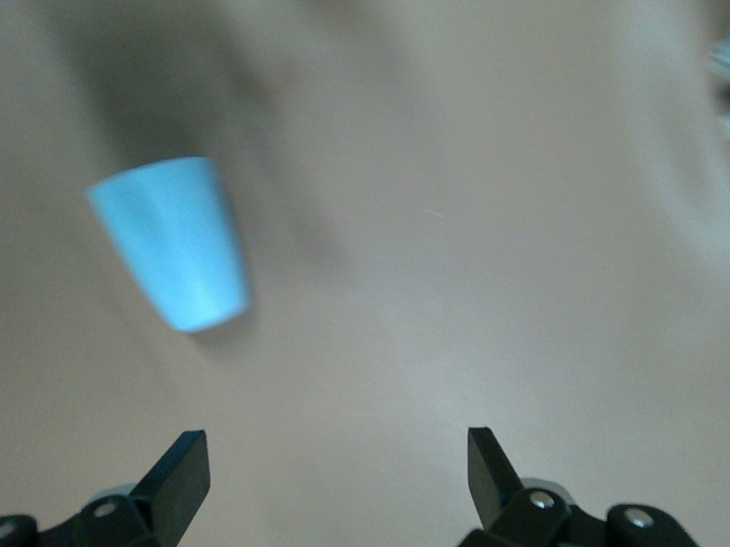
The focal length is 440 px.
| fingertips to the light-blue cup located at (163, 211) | 192 mm |
